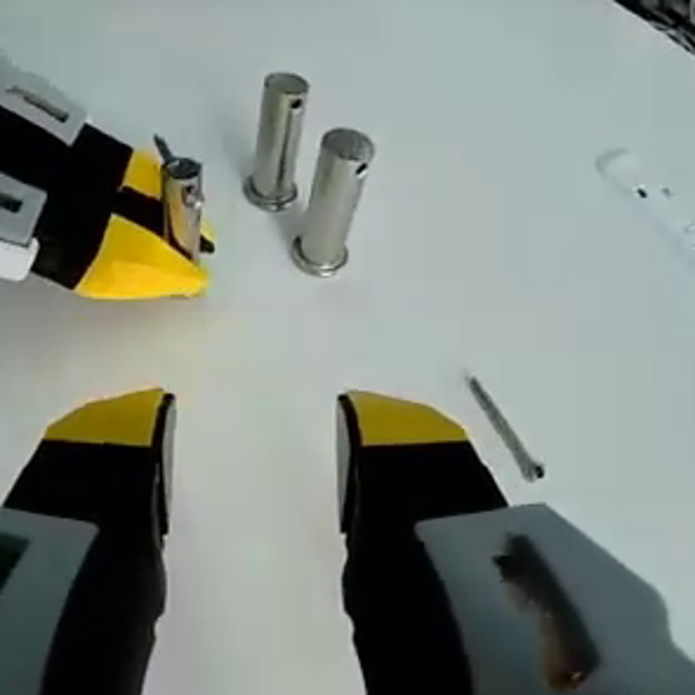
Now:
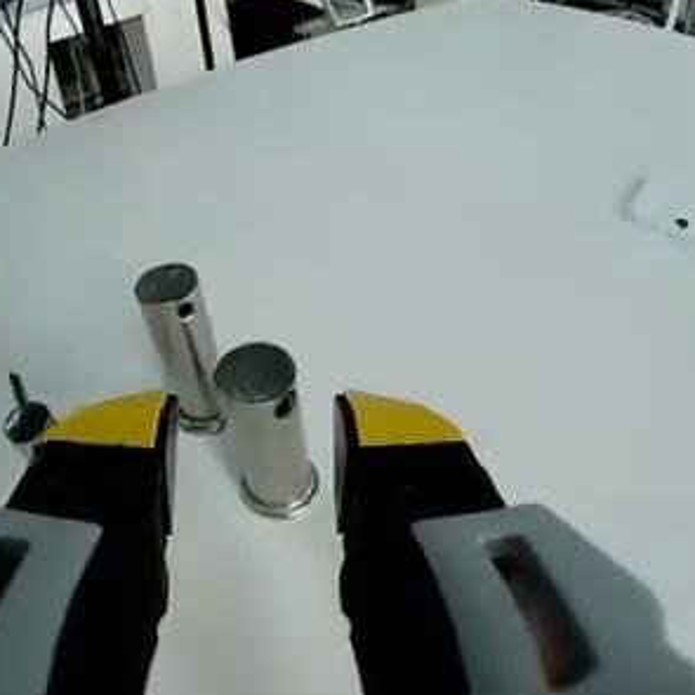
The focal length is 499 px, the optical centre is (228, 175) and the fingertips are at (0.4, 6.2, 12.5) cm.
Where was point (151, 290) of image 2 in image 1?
[277, 82]
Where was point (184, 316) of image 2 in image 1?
[293, 109]
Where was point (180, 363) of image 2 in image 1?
[274, 144]
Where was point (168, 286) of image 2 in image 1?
[286, 85]
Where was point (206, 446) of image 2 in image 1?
[268, 222]
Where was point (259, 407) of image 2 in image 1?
[347, 163]
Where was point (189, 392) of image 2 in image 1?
[269, 172]
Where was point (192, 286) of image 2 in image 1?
[303, 90]
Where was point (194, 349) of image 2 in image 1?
[287, 139]
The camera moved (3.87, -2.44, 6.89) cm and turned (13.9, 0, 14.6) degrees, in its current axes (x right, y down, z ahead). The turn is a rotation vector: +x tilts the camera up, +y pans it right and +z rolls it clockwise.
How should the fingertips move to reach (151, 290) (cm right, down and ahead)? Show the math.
In image 1: (277, 82)
Lens distortion: small
With the camera's turn undone = (277, 82) rotated by (-13.9, 0, -14.6) degrees = (267, 194)
Shift in x = 267 − 151 = 116 px
Pixels from centre = 267 − 228 = 39 px
Depth = (focal length × move right − pixels from centre × move ahead) ÷ shift = (499 × 3.87 − 39 × 6.89) ÷ 116 = (1931.13 − 268.71) ÷ 116 = 1662.42 ÷ 116 = 14.3 cm
Right of the camera = (x − centre x) × depth ÷ focal length = (151 − 228) × 14.3 ÷ 499 = -2.2 cm
Down from the camera = (y − centre y) × depth ÷ focal length = (290 − 175) × 14.3 ÷ 499 = 3.3 cm
Offset = (right, down, depth) − fingertips = (-2.2, 3.3, 14.3) − (0.4, 6.2, 12.5) = (-2.6, -2.9, 1.8) cm
Between the fingers? no
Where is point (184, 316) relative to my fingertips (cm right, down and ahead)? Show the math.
In image 1: (293, 109)
Lens distortion: small
With the camera's turn undone = (293, 109) rotated by (-13.9, 0, -14.6) degrees = (289, 215)
Shift in x = 289 − 184 = 105 px
Pixels from centre = 289 − 228 = 61 px
Depth = (focal length × move right − pixels from centre × move ahead) ÷ shift = (499 × 3.87 − 61 × 6.89) ÷ 105 = (1931.13 − 420.29) ÷ 105 = 1510.84 ÷ 105 = 14.4 cm
Right of the camera = (x − centre x) × depth ÷ focal length = (184 − 228) × 14.4 ÷ 499 = -1.3 cm
Down from the camera = (y − centre y) × depth ÷ focal length = (316 − 175) × 14.4 ÷ 499 = 4.1 cm
Offset = (right, down, depth) − fingertips = (-1.3, 4.1, 14.4) − (0.4, 6.2, 12.5) = (-1.7, -2.1, 1.9) cm
Between the fingers? no
